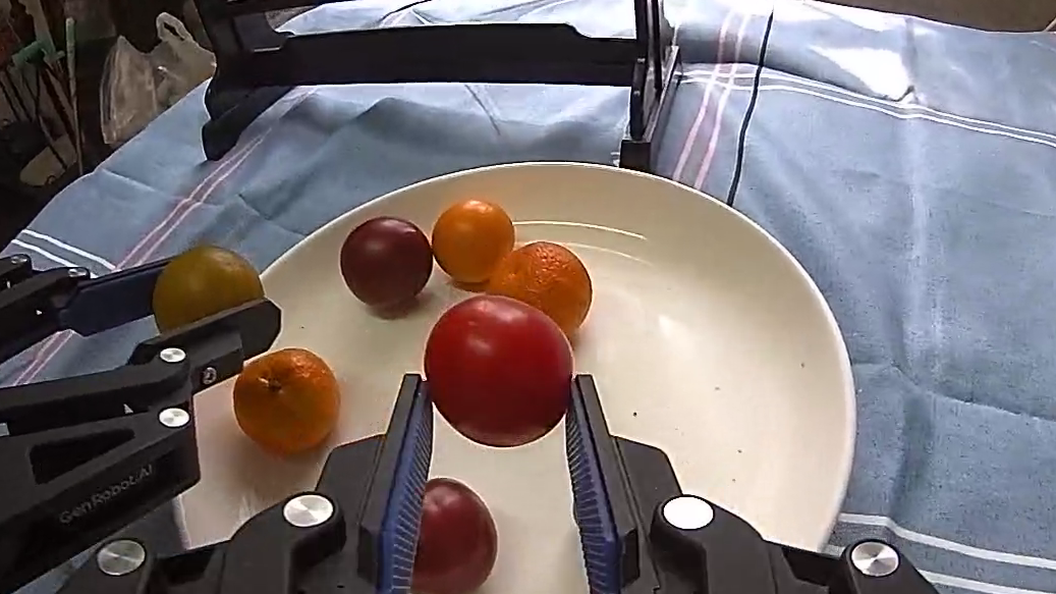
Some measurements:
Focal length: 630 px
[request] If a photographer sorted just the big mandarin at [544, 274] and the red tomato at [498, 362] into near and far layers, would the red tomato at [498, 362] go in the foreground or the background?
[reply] the foreground
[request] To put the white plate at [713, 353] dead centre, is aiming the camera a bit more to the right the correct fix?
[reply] yes
